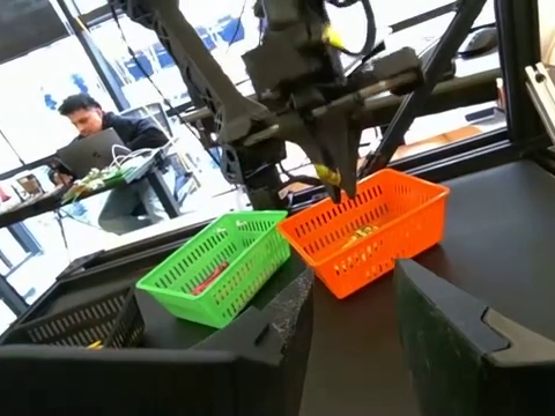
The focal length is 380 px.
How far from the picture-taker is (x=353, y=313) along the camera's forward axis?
331 mm

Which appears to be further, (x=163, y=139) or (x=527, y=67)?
(x=163, y=139)

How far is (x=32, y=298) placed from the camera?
282.4 cm

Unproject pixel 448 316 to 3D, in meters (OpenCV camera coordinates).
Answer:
(0.032, 0.020, 0.067)

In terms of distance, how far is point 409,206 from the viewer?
1.335ft

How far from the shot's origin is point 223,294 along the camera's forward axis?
0.372 meters

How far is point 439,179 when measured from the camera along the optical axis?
0.488m

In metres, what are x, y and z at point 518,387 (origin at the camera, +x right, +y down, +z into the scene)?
(0.031, 0.023, 0.045)

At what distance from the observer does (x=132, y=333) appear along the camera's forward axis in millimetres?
402

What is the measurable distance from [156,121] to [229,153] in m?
2.052

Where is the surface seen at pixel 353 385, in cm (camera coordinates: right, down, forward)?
(5.6, 13.0, 26.8)

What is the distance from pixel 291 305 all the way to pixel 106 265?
61.1cm

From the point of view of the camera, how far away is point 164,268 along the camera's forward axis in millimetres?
438

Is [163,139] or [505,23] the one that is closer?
[505,23]

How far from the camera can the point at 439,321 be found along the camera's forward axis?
0.224 feet

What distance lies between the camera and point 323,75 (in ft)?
0.993

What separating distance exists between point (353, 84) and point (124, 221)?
2.565 metres

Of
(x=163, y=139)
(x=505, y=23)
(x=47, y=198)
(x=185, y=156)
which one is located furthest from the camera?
(x=185, y=156)

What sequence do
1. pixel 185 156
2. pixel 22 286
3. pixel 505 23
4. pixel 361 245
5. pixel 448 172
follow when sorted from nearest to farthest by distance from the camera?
1. pixel 361 245
2. pixel 505 23
3. pixel 448 172
4. pixel 185 156
5. pixel 22 286

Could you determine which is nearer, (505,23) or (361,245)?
(361,245)

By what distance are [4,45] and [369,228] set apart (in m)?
3.590

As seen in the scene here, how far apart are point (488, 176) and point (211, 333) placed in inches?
14.84

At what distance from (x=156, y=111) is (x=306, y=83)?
95.85 inches
